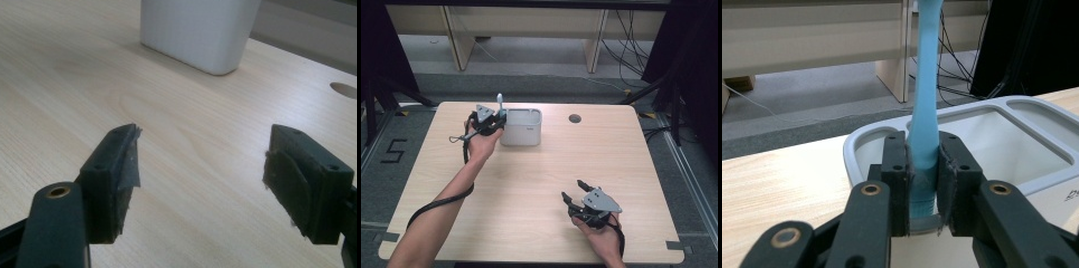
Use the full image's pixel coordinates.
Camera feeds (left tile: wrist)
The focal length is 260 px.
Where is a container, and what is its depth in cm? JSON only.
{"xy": [201, 23], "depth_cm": 29.6}
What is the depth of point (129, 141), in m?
0.087
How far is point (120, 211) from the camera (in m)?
0.075
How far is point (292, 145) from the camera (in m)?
0.088
